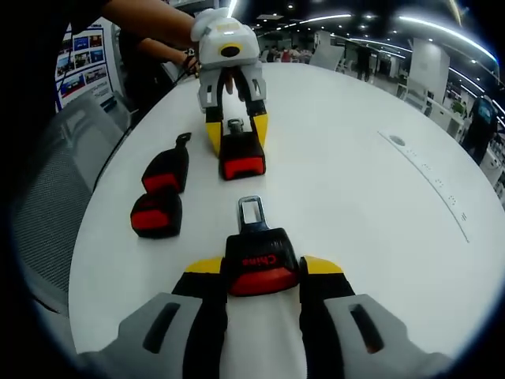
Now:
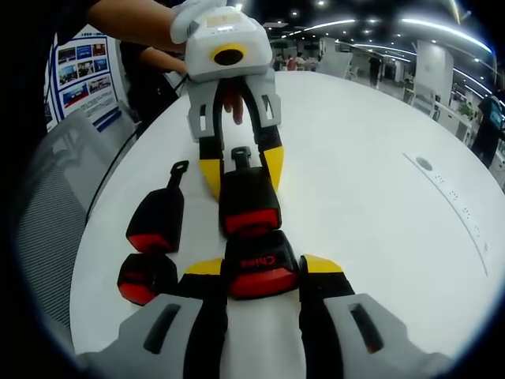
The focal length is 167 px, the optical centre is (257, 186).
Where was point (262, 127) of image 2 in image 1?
[252, 101]
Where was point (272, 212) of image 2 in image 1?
[259, 159]
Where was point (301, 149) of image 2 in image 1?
[286, 123]
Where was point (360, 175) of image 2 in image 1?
[336, 142]
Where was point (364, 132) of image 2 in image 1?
[345, 112]
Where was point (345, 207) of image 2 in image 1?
[321, 162]
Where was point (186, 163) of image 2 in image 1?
[189, 134]
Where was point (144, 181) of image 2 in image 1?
[148, 153]
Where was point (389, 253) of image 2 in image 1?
[362, 198]
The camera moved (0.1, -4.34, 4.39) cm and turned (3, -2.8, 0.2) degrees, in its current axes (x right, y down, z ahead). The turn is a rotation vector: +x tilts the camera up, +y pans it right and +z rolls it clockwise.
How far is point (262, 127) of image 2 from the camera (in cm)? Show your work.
In image 1: (252, 101)
Lens distortion: too large to triangulate
Estimated depth ≈ 15.7 cm
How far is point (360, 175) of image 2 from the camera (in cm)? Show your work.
In image 1: (336, 142)
Lens distortion: too large to triangulate
Estimated depth ≈ 18.8 cm
